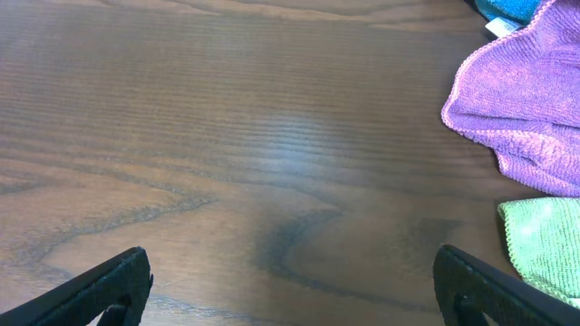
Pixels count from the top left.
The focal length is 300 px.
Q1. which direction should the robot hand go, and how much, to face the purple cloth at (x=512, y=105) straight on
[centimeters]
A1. 15.3 centimetres right, then 2.4 centimetres up

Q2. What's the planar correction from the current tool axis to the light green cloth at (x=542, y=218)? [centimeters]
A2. 15.3 centimetres right, then 3.3 centimetres down

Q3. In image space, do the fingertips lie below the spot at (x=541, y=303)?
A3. no

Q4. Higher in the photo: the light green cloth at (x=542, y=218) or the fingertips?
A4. the light green cloth at (x=542, y=218)

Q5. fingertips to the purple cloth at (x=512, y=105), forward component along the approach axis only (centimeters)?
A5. 12.6 centimetres

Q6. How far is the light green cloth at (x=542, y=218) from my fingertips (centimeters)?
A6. 17.4 centimetres

